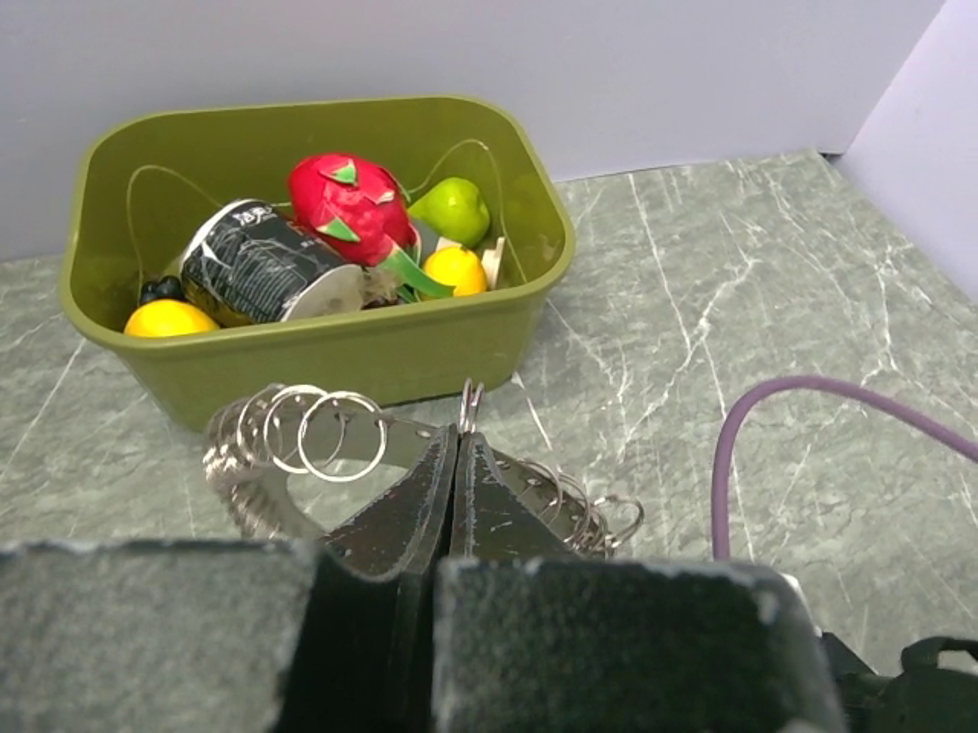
(1) On the image's horizontal axis, does the green pear at (x=453, y=206) fall left or right of the dark can at (x=252, y=268)?
Solution: right
(2) Do you think the green pear at (x=453, y=206) is narrow enough for the gripper fingers if they open to 2 inches? Write 1 for yes and 0 for no.
Solution: 0
(3) Given the bin at (x=395, y=355), is the green pear at (x=453, y=206) down or up from it in the picture?
Solution: up
